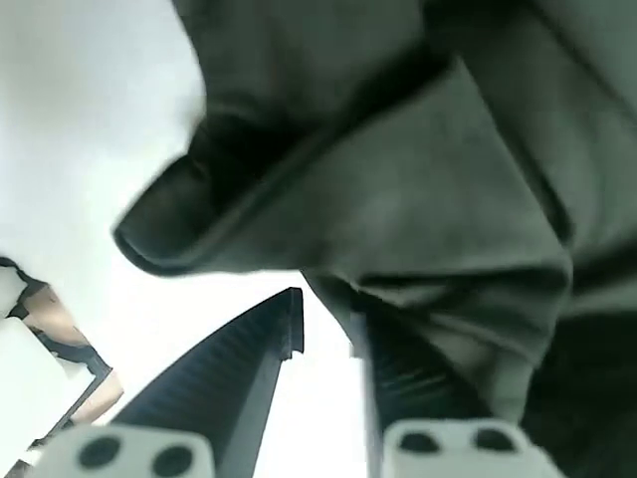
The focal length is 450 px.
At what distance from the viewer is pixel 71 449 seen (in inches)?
2.79

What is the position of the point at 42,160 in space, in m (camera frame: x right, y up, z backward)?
(-0.102, 0.028, -0.161)

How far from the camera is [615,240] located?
0.13 metres

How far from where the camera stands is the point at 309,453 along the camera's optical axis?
216mm

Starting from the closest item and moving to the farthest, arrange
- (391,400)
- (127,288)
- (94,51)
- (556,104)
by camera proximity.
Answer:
(391,400) → (556,104) → (94,51) → (127,288)

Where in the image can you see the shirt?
(419, 179)

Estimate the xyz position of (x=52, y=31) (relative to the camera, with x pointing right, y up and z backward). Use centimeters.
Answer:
(-8.5, 6.4, -13.8)

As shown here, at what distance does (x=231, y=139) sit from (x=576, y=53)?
0.10 metres

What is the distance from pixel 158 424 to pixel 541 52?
0.12 m

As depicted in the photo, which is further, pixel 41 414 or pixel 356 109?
pixel 41 414

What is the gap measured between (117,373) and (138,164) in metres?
0.11

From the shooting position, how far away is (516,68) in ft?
0.37

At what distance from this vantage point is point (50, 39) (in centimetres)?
13.9

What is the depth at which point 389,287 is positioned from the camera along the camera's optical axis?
0.14m

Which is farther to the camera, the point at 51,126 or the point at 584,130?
the point at 51,126

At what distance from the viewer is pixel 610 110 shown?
4.50 inches

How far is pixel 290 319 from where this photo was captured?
12.6cm

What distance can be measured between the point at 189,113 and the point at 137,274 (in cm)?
7.3
